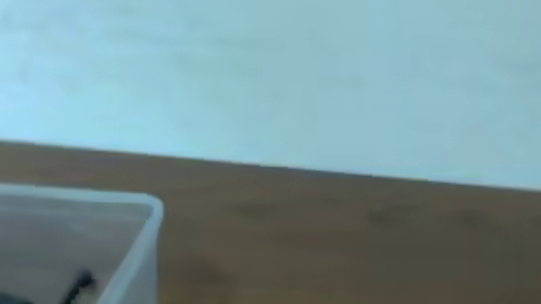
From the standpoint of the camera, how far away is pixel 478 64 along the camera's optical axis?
1.827 ft

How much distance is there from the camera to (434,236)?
524 millimetres

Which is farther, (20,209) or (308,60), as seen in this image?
(308,60)

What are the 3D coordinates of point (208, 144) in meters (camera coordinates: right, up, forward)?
(-0.067, 0.008, 0.665)

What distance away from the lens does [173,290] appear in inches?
18.18

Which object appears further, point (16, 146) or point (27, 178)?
point (16, 146)

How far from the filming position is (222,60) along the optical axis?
2.019 ft

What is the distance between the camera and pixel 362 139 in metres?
0.622

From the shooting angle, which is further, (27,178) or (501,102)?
(27,178)

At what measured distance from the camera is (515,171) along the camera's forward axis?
23.63 inches

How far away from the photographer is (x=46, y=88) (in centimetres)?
67.9

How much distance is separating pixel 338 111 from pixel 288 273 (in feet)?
0.674

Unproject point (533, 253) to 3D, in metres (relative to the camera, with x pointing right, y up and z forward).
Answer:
(0.240, -0.094, 0.492)

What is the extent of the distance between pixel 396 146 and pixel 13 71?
0.430 meters

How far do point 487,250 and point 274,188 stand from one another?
0.748 feet

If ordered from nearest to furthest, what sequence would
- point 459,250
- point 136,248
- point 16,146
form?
point 136,248 → point 459,250 → point 16,146

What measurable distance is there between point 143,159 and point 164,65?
0.114 metres

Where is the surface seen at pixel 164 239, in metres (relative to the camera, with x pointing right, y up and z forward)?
(-0.091, -0.077, 0.528)

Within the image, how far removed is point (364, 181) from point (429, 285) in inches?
7.41

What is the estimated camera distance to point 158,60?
63.2cm

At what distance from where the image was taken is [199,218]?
56.1 centimetres

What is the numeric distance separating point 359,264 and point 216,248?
0.125m

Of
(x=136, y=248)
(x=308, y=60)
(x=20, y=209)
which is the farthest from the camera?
(x=308, y=60)
